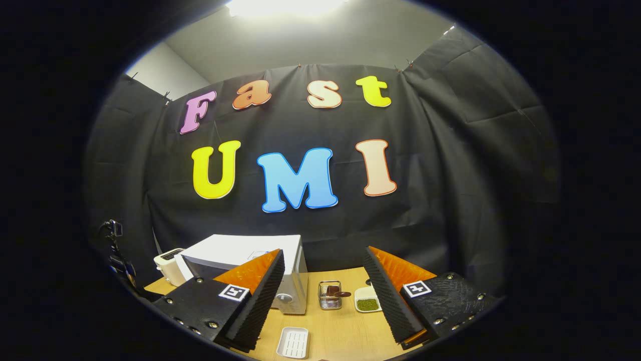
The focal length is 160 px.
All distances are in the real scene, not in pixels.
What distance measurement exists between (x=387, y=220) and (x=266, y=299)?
2.411 ft

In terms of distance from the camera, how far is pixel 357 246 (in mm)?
693

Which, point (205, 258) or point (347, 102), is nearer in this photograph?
point (205, 258)

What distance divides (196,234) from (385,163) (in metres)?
1.080

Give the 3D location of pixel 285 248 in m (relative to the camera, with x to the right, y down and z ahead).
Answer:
(-0.119, 0.240, 0.474)

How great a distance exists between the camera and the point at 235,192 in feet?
2.218

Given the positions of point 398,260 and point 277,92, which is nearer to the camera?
point 398,260

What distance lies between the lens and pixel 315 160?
71.7 cm

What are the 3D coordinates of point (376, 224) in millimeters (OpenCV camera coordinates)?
(262, 217, 707)

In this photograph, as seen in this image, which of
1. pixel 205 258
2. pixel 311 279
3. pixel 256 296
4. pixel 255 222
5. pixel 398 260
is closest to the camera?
pixel 256 296

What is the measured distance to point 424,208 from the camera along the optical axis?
690 millimetres

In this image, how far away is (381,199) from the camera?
2.358 ft

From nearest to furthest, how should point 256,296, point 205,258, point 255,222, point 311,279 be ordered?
1. point 256,296
2. point 205,258
3. point 311,279
4. point 255,222

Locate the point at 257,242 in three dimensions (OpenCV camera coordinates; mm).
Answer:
(-235, 244, 515)

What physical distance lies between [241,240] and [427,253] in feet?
3.006

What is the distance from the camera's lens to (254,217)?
0.678 metres

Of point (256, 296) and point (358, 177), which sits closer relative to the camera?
point (256, 296)

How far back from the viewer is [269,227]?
26.80 inches

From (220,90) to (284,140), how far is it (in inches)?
25.60

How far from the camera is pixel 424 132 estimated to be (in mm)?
699

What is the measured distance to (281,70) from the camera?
0.748 metres

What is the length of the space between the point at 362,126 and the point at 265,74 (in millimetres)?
715

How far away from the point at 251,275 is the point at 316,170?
641 mm
